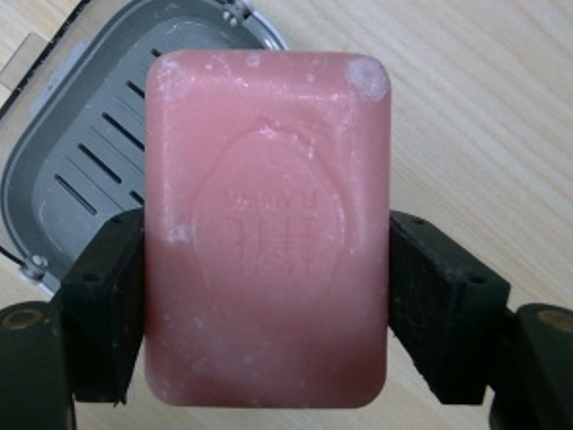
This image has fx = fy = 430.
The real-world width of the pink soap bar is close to 5 cm.
